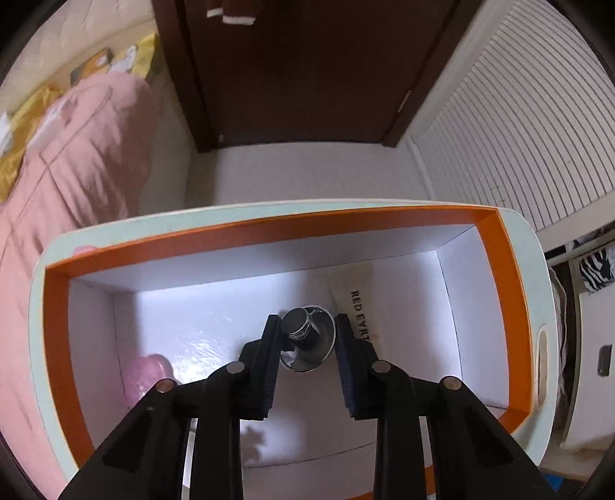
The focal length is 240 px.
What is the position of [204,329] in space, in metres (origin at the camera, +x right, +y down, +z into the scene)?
(-0.061, 0.040, 0.126)

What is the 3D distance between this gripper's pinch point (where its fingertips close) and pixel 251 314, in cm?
3.2

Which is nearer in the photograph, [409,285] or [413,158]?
[409,285]

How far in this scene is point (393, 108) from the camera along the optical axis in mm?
669

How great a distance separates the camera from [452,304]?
0.475 feet

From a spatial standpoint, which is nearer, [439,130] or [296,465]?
[296,465]

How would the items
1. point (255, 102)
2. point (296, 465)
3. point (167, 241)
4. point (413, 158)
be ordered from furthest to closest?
point (413, 158) > point (255, 102) > point (296, 465) > point (167, 241)

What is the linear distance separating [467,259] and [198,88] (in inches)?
29.83

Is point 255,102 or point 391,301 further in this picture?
point 255,102

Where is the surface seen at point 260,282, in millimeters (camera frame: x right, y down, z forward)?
(-28, 12, 137)

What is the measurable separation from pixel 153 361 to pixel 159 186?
51.0 cm

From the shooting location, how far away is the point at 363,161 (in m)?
0.829

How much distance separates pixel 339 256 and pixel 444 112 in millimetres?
795

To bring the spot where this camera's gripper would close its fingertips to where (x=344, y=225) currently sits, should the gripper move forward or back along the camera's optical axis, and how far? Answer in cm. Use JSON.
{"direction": "back", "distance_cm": 3.8}

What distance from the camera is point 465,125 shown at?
0.504m

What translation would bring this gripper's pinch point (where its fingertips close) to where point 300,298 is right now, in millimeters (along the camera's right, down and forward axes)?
(-4, -13, 8)

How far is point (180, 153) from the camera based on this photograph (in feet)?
2.030

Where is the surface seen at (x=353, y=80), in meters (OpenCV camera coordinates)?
(0.140, -0.549, 0.556)

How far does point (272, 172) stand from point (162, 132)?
0.402 m

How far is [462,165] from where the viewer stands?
567 millimetres

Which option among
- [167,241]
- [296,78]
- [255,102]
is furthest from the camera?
[255,102]

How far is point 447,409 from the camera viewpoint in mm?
54

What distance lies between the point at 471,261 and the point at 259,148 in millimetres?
844

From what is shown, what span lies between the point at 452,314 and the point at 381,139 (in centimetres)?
89.8

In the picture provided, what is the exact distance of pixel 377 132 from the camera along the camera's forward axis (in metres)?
0.797

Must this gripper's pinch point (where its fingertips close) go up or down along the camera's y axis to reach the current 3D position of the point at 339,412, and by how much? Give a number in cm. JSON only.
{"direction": "down", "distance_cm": 5.7}

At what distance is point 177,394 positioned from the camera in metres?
0.064
